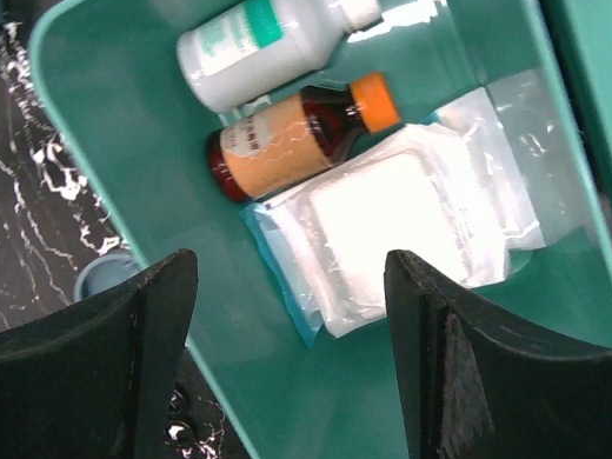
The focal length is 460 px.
Query: Which way does the white bottle at (281,35) slide in the picture if it's pulled away from the orange cap at (376,106), right or left? Format: JSON
Result: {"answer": "left"}
Query: Turn this picture upside down. Is the white bottle at (281,35) then on the left or right of the orange cap at (376,106)? Format: JSON
Result: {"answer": "right"}
Query: Suppose you tipped the photo onto its side so its top edge faced right. Which of the orange cap at (376,106) or the white bottle at (281,35) would sit nearer the right edge? Format: JSON
Result: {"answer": "the white bottle"}
